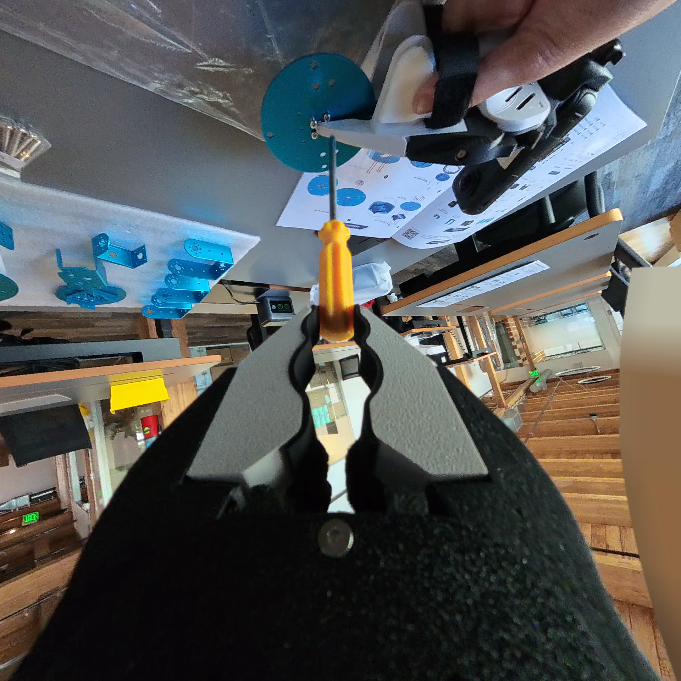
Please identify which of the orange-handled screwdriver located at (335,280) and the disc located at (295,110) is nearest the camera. The orange-handled screwdriver.
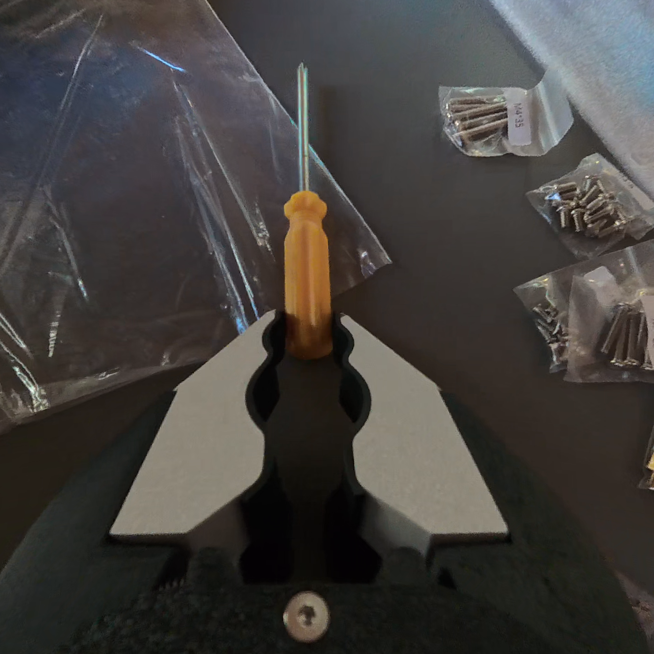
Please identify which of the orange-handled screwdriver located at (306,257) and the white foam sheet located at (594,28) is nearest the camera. The orange-handled screwdriver.
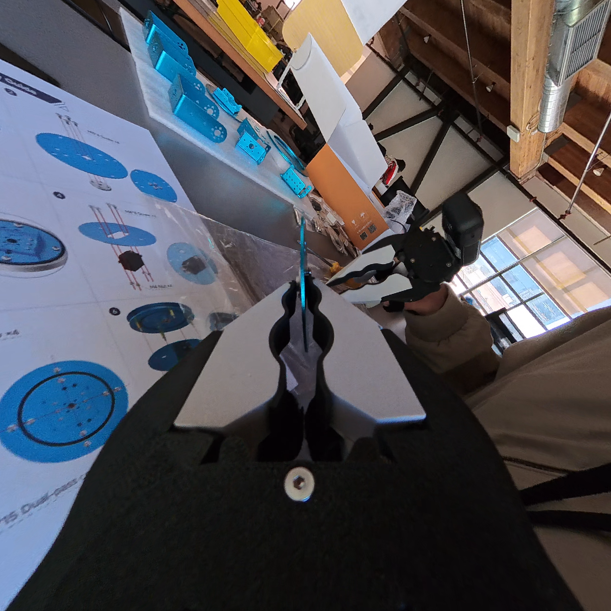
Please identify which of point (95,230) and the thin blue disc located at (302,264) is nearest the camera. The thin blue disc located at (302,264).
